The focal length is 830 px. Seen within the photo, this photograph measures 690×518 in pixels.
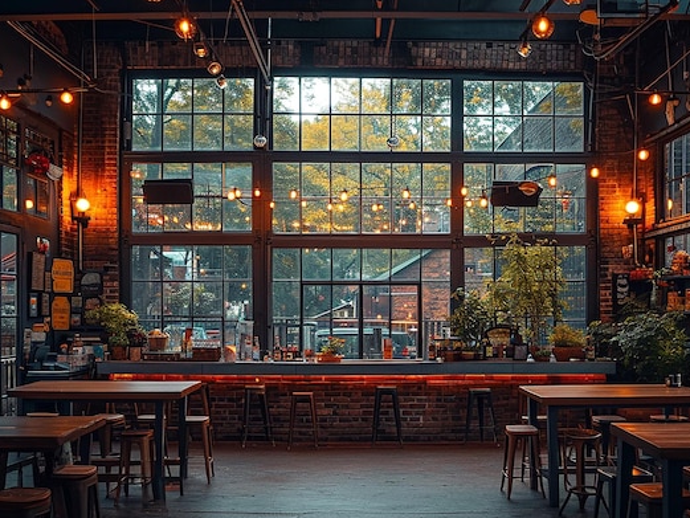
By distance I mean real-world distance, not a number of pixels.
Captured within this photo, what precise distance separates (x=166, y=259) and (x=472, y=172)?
4528 millimetres

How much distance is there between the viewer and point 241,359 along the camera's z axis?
10.3m

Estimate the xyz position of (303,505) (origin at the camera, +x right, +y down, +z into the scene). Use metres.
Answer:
(-0.34, 2.03, 6.89)

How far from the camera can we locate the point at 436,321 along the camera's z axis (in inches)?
463

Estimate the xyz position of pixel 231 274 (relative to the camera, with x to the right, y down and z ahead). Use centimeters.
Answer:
(-161, 22, 1181)

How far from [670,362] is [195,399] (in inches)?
219

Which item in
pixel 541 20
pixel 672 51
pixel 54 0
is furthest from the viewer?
pixel 672 51

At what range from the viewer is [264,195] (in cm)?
1183

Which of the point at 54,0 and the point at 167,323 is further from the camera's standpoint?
the point at 167,323

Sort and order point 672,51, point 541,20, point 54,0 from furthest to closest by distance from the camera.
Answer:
point 672,51 > point 54,0 > point 541,20

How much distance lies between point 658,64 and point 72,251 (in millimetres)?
8310

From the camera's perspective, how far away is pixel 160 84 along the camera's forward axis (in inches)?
470

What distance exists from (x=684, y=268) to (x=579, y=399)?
3.90m

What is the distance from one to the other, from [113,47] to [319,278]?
438cm

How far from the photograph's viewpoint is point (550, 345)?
35.1 feet

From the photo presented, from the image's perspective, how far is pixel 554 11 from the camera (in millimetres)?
8944

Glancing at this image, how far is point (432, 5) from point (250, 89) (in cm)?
367

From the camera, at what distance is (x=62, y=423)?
5701mm

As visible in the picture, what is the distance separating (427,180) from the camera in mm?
11896

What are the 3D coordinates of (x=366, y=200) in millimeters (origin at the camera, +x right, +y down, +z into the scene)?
(303, -831, 11891)

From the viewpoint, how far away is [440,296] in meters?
11.8
